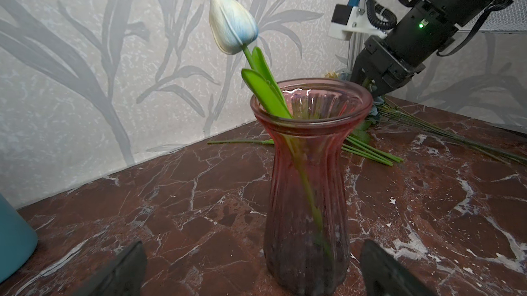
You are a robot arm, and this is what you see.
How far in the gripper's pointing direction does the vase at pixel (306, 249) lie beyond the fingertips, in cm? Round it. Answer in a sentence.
Measured along the approach axis, the fingertips are short of the vase at pixel (306, 249) by 8 cm.
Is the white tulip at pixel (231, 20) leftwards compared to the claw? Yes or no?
yes
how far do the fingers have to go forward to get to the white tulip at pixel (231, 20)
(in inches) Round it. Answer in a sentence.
The axial distance from the jaws to the white tulip at pixel (231, 20) is 5 in.
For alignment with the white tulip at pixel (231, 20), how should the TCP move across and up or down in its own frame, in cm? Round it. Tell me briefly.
Go 2 cm to the left and 8 cm up.
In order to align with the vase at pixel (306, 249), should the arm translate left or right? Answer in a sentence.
From the hand's current position, the vase at pixel (306, 249) is to the right.
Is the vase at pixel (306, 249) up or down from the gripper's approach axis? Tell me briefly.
Go down.
